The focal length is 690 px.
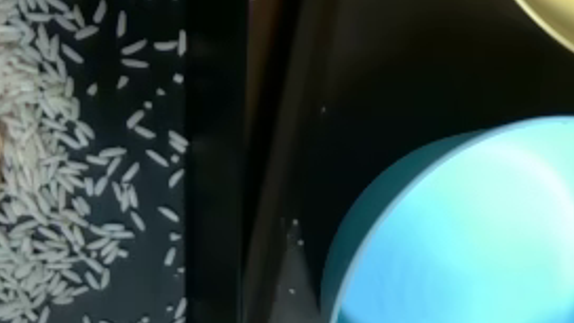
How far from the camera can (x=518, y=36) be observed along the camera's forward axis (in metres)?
0.215

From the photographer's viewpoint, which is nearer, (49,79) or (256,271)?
(49,79)

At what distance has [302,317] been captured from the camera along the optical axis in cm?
21.5

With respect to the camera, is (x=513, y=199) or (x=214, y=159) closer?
(x=214, y=159)

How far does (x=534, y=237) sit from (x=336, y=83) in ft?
0.285

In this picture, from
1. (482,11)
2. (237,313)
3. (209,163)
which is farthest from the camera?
(482,11)

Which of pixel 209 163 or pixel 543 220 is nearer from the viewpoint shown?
pixel 209 163

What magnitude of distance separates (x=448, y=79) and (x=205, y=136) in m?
0.077

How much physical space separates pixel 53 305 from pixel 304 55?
101 mm

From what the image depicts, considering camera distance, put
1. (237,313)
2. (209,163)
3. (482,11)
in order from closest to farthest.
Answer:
1. (237,313)
2. (209,163)
3. (482,11)

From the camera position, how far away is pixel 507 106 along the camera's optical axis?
0.219 meters

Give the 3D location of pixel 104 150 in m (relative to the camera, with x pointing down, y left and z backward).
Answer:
(-0.002, 0.050, -0.192)

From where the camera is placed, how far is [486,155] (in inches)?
8.51

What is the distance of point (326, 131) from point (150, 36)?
0.057 m

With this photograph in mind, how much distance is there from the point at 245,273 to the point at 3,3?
99mm

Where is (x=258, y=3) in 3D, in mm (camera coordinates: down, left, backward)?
(-43, 8, -195)

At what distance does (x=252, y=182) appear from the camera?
20.3cm

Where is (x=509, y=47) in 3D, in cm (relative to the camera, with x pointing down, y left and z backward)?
(-3.5, -7.0, -21.5)

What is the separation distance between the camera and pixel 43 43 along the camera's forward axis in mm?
183

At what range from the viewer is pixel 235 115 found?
0.172m

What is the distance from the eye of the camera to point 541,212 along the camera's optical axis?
224mm

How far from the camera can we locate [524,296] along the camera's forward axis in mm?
230

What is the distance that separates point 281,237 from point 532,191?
8.4 centimetres
